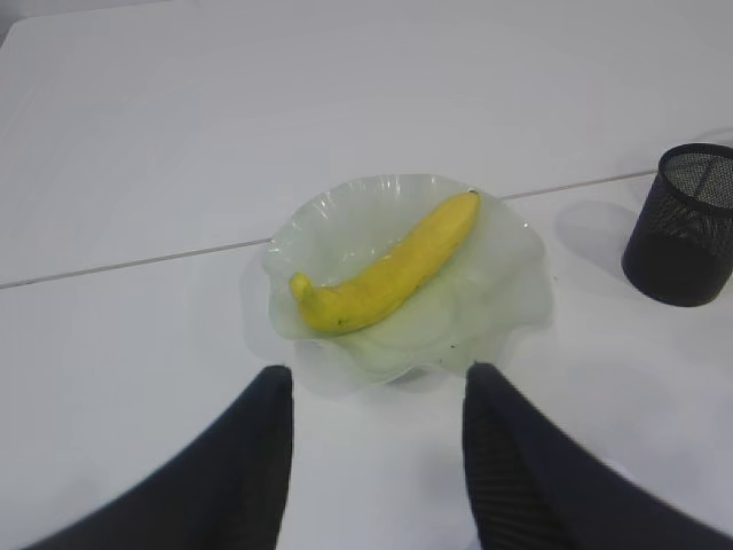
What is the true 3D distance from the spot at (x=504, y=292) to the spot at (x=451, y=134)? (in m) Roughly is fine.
0.26 m.

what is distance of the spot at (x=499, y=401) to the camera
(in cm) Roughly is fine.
10 cm.

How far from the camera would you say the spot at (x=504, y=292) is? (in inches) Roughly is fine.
18 in.

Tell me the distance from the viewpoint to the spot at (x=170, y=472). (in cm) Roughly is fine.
8 cm.

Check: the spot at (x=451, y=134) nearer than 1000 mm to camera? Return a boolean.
True

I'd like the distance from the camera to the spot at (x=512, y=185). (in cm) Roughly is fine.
58 cm.

